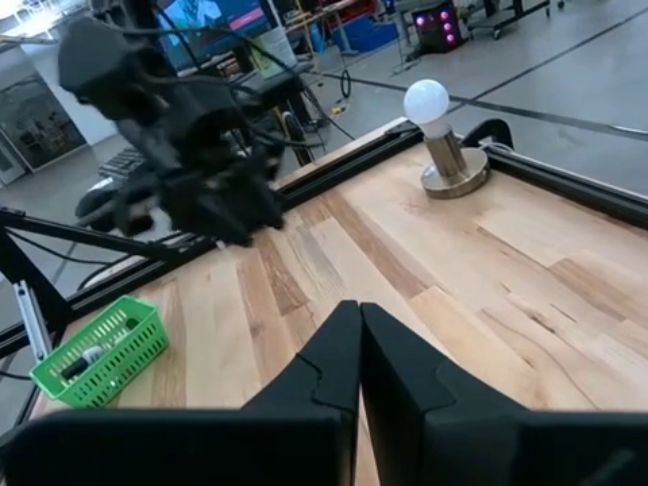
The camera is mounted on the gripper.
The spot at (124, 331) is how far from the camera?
Approx. 0.632 meters.
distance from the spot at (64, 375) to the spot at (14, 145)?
Approx. 5.116 meters.
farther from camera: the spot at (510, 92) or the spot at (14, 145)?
The spot at (14, 145).
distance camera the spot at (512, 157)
Approx. 0.605 meters.
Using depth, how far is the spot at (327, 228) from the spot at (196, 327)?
Approx. 0.241 meters.
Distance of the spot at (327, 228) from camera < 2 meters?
Yes.
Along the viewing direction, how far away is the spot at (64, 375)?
Approx. 0.572 meters.
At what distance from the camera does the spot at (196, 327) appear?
Approx. 0.596 meters.
